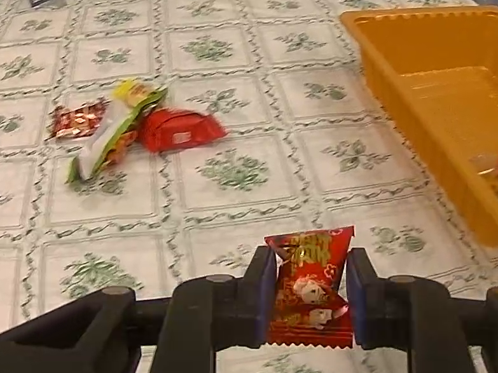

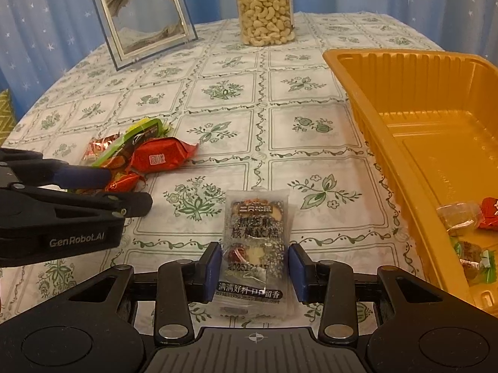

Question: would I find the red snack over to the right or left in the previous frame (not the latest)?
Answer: left

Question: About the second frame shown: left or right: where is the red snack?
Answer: right

